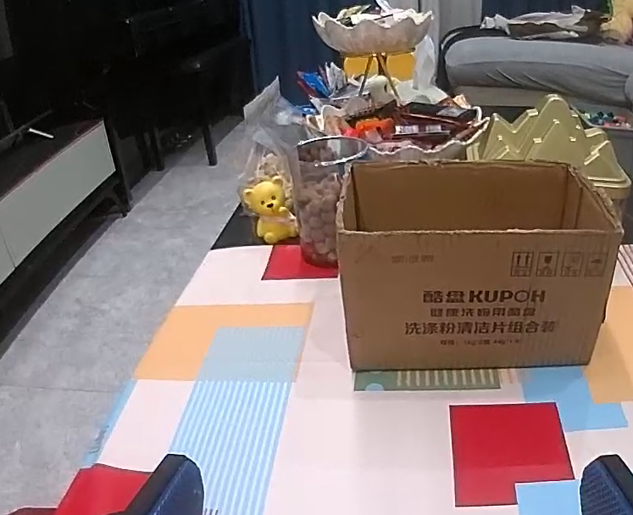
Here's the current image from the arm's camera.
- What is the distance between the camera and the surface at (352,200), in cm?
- 52.8 cm
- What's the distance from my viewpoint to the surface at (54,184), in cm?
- 150.9 cm
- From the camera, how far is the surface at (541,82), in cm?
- 190.0 cm
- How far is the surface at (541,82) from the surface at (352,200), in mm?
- 1750 mm
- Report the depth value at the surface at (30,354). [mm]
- 1279 mm
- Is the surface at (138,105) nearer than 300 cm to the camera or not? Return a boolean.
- true
